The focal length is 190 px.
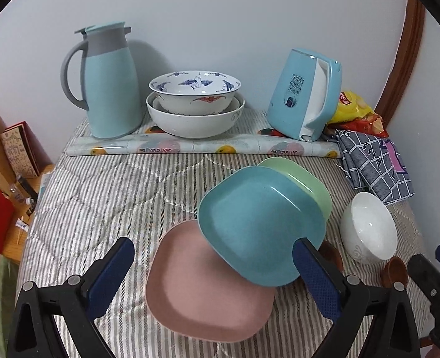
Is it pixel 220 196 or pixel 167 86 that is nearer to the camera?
pixel 220 196

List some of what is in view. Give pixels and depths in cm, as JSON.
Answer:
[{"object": "green plate", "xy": [307, 180], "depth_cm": 31.3}, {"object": "blue kettle", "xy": [307, 92], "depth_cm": 33.3}, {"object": "pink plate", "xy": [205, 292], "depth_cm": 20.0}, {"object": "rolled mat", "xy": [200, 149], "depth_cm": 34.5}, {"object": "blue jug", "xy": [107, 82], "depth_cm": 27.5}, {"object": "blue plate", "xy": [258, 224], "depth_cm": 23.4}]

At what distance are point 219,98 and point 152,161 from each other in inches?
6.34

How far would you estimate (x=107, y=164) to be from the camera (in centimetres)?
31.7

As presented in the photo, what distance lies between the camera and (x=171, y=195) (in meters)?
0.291

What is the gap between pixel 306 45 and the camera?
37.4 cm

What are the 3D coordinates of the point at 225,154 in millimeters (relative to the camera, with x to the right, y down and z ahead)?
(10, -46, 360)

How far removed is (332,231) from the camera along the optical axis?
0.273 meters

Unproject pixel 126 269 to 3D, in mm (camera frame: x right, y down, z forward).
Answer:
(-53, 50, 90)

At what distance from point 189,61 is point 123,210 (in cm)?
36.0

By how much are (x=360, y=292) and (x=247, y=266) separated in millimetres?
152

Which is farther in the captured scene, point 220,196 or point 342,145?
point 342,145

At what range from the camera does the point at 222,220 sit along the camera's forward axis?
23.1 cm

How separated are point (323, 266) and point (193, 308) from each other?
173 mm

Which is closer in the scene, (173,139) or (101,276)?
(101,276)

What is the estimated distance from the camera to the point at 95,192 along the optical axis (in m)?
0.273

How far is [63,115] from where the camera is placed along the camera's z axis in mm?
409

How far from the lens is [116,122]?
1.102 ft
